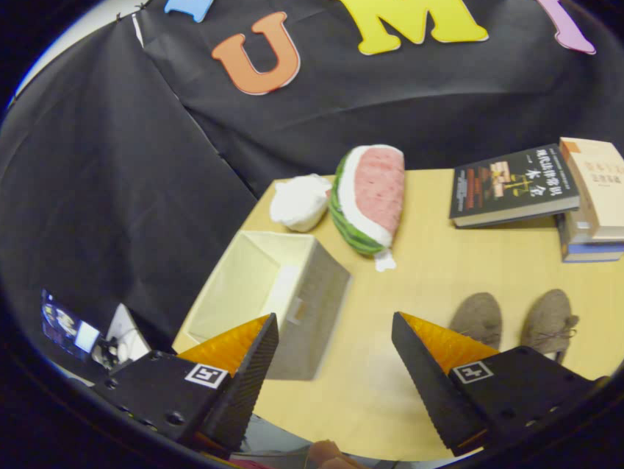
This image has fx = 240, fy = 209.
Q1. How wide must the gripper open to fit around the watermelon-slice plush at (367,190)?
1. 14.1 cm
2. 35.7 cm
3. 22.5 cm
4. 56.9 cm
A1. 1.

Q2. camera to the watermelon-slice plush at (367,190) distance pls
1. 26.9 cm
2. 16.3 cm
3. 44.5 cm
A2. 3.

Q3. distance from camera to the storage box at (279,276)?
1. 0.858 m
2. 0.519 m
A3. 2.

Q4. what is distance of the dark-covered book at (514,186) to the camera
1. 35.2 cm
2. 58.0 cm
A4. 1.

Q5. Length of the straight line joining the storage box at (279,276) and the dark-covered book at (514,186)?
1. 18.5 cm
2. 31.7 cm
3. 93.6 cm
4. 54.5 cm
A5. 4.

